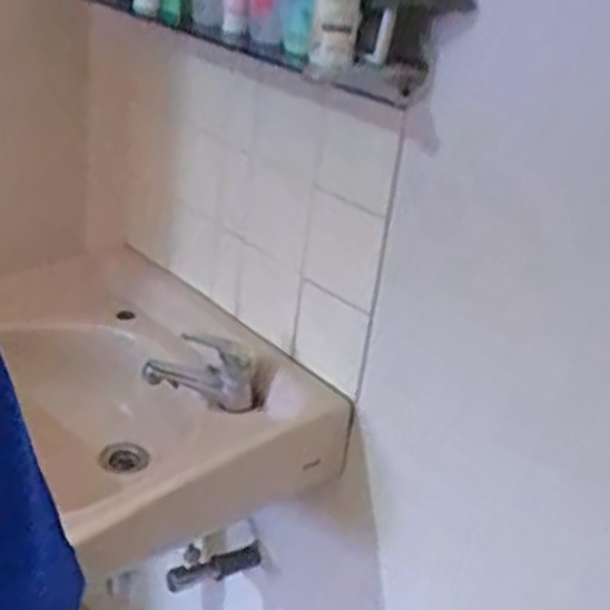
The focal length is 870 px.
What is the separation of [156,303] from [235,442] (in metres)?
0.254

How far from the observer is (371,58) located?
0.766 m

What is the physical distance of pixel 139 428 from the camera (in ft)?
3.621

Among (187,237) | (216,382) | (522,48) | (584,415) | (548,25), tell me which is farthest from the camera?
(187,237)

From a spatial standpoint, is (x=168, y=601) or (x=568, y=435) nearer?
(x=568, y=435)

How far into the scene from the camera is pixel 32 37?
4.385 feet

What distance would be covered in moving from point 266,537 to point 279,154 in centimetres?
49.3

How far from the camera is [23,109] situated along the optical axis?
1375mm

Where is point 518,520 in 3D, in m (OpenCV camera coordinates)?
(0.214, 0.217, 0.880)

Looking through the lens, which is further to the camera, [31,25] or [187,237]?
[31,25]

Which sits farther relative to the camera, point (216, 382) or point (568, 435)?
point (216, 382)

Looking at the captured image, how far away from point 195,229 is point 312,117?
29.1 cm

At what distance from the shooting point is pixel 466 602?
967 mm

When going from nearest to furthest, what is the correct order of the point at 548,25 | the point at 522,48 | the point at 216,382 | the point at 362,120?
the point at 548,25 → the point at 522,48 → the point at 362,120 → the point at 216,382

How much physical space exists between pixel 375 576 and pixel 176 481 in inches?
10.93

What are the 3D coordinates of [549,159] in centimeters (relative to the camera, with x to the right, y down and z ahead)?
(17.9, -10.6, 64.7)

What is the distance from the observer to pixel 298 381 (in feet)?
3.303

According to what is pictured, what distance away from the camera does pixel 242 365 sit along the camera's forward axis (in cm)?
97.4

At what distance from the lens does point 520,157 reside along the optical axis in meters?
0.694

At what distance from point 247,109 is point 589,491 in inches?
21.99

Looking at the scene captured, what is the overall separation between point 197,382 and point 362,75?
401 mm

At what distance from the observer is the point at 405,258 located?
0.998 meters

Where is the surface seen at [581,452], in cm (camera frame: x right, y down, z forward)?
(24.5, 13.1, 77.8)
